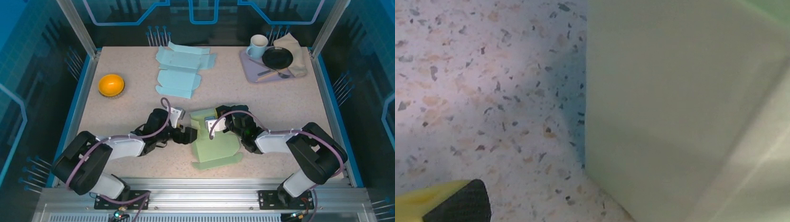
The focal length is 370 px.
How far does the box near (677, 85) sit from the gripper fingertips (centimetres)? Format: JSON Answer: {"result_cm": 3.7}
